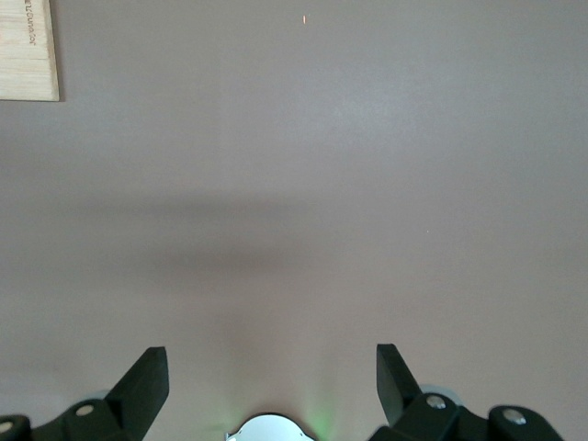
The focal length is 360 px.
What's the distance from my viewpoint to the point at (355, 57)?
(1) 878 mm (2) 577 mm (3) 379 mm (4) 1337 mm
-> (2) 577 mm
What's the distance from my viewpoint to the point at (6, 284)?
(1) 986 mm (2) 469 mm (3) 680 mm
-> (3) 680 mm
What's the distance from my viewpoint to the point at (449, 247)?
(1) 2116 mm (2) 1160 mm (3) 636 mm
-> (3) 636 mm
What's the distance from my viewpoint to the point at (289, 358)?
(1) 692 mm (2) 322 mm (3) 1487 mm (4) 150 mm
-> (1) 692 mm
